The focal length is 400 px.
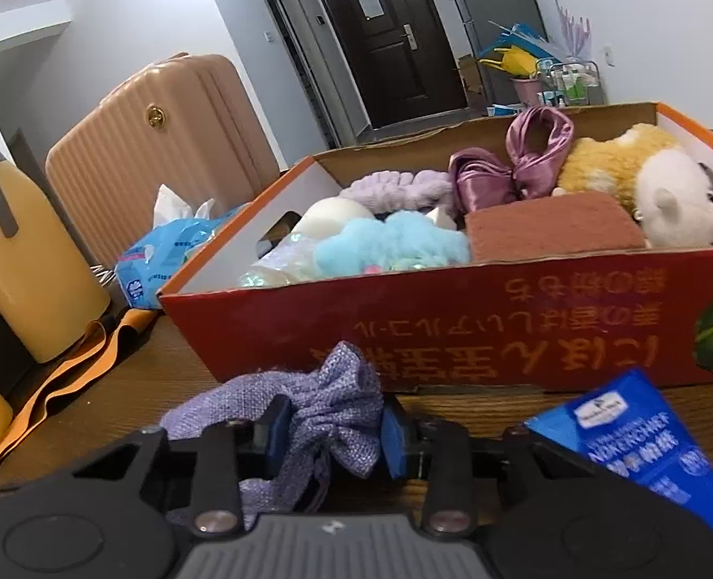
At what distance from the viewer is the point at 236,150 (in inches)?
16.81

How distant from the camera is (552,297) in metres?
0.122

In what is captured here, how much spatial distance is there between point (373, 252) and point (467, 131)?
0.169 metres

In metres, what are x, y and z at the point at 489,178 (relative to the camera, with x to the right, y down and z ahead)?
(0.093, -0.078, 0.261)

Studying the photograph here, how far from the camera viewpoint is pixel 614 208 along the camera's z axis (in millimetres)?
189

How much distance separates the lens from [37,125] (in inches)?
108.25

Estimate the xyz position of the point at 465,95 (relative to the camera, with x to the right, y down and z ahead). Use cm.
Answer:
(120.0, -211.7, 386.8)

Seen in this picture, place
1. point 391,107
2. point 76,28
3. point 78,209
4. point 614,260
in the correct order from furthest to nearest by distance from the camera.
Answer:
point 391,107 → point 76,28 → point 78,209 → point 614,260

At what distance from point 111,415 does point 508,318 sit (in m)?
0.273

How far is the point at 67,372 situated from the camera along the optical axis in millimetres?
315

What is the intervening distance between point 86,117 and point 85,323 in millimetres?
260

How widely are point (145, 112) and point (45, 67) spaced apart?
12.365 feet

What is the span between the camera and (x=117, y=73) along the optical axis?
235.8 cm

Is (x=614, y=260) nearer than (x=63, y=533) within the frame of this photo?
No

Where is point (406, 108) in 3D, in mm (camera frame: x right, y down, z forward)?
(580, -2062, 4202)

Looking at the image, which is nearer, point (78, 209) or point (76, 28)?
point (78, 209)

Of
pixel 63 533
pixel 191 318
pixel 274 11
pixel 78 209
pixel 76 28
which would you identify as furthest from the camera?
pixel 274 11

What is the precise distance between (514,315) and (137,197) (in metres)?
0.455

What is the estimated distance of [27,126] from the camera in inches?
109.26

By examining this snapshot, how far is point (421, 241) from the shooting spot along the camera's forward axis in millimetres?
207

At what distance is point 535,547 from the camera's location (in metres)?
0.046

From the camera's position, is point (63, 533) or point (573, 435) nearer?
point (63, 533)

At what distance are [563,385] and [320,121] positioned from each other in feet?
11.772
